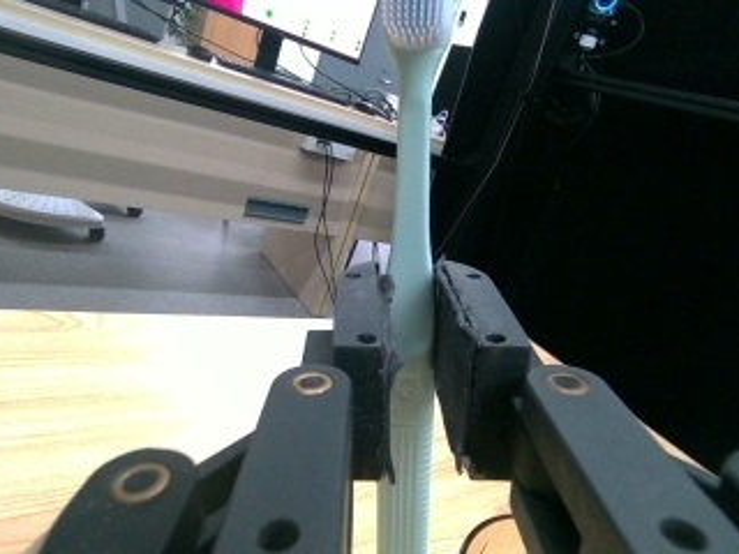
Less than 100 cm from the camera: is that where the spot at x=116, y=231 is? No.
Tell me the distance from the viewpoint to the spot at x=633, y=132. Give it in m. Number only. 1.224
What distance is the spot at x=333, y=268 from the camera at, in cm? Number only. 170.9
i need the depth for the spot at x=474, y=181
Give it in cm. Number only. 139.5
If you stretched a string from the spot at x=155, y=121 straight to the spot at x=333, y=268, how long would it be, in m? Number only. 0.724
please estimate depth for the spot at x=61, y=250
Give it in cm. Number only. 161.8
